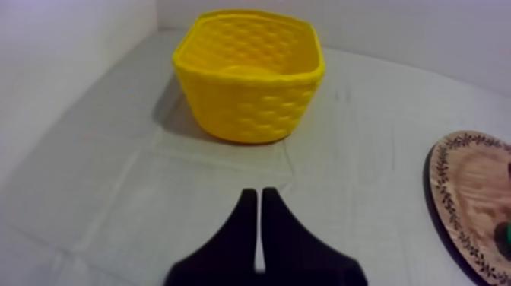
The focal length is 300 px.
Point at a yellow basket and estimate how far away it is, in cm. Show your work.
Location: (251, 114)
Endpoints: (177, 75), (323, 78)
Apparent size = √((323 - 177)² + (78 - 75)²) = 146 px
Physical size ≈ 17.8 cm
Distance from the camera = focal length × physical size / apparent size = 300 × 17.8 / 146 = 36.6 cm
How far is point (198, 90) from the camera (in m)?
0.345
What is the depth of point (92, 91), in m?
0.502
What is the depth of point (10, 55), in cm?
31.3
